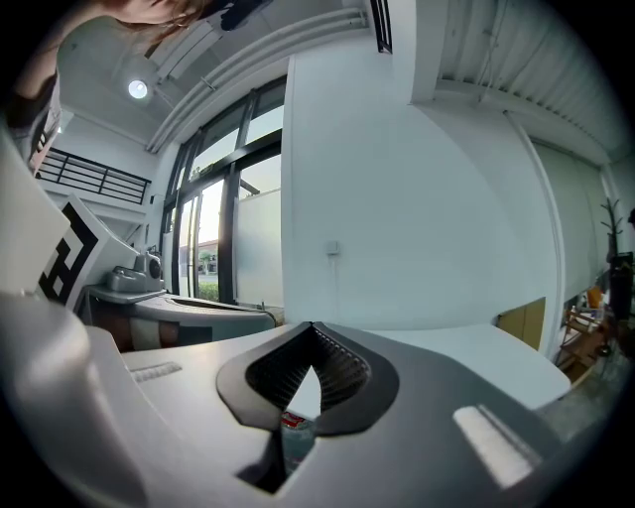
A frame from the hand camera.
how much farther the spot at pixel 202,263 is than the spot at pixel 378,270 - 1.046 m
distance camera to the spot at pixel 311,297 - 0.967 m
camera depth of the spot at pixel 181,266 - 2.114 m
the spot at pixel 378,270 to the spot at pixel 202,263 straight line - 2.284 m
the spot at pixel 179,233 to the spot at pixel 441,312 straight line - 3.711 m
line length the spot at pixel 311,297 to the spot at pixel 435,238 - 0.848 m
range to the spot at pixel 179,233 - 2.221 m
